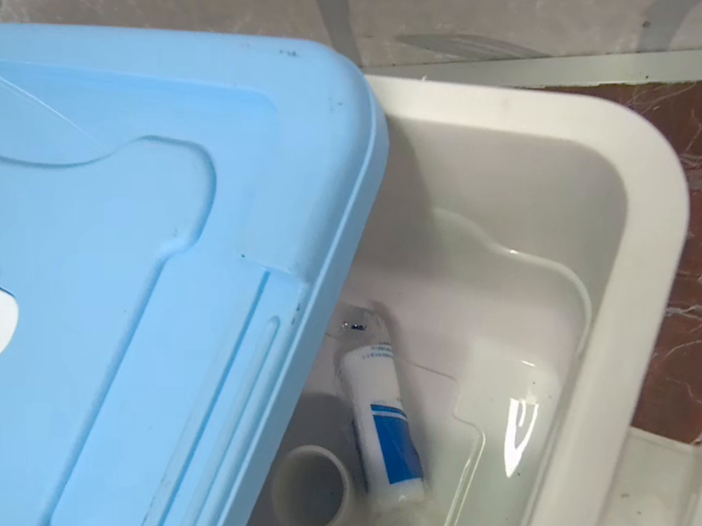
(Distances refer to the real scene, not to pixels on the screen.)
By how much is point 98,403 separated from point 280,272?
7.2 cm

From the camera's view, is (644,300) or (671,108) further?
(671,108)

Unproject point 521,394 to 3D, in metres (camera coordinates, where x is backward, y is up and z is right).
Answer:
(-0.297, -0.068, 0.090)

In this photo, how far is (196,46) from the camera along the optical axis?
0.21 metres

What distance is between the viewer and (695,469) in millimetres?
132

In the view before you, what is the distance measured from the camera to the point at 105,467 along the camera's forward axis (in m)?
0.16

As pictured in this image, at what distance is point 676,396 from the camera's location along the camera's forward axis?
0.915ft

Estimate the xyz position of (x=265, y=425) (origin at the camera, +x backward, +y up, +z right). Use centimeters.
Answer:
(-15.1, -4.4, -2.4)

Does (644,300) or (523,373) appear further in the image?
(523,373)

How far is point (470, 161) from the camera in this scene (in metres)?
0.20

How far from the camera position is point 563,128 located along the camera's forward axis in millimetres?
163

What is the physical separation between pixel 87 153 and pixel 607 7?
1.016ft

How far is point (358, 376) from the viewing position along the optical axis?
0.989ft

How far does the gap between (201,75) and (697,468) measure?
7.41 inches

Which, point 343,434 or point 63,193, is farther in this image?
point 343,434

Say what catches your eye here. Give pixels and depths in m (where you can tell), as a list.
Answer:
- small white cup (312, 492)
- white blue-labelled bottle (386, 424): 0.286 m

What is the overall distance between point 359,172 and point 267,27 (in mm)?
324

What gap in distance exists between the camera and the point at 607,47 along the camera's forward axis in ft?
1.27
